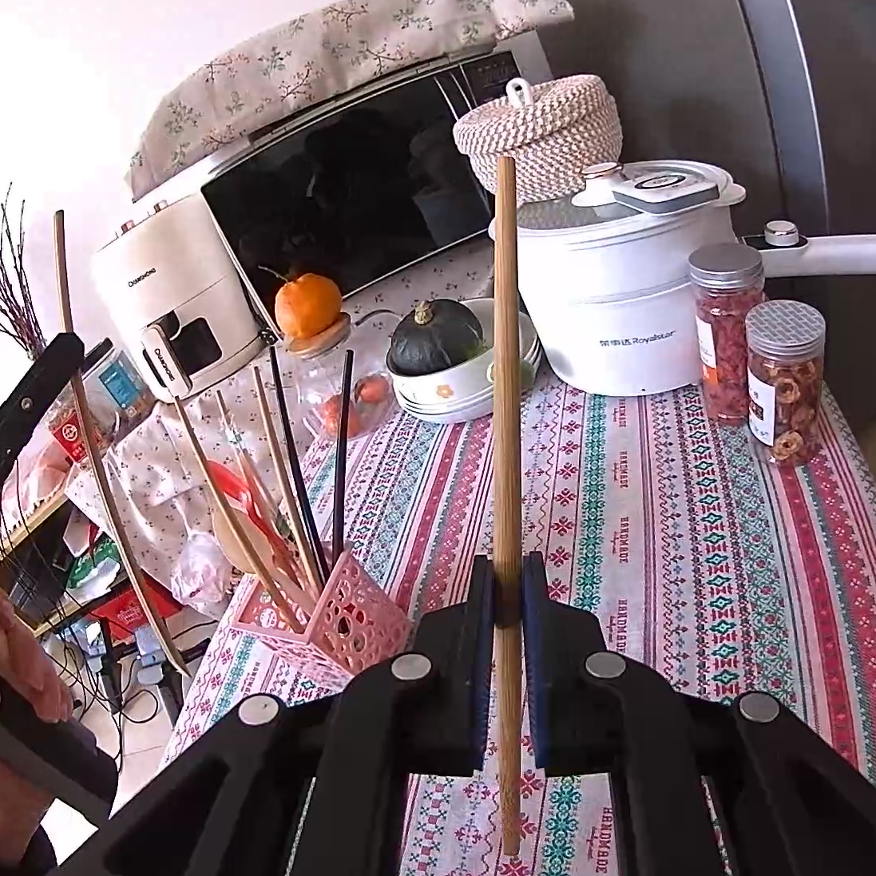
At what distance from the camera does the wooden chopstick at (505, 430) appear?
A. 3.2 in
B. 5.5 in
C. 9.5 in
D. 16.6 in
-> B. 5.5 in
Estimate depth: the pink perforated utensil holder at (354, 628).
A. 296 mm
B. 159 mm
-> A. 296 mm
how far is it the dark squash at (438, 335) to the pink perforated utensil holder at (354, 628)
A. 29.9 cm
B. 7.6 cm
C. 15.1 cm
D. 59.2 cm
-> A. 29.9 cm
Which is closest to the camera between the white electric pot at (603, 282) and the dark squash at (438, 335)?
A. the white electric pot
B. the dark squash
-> A. the white electric pot
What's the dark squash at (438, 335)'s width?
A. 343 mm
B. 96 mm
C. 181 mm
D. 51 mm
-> B. 96 mm
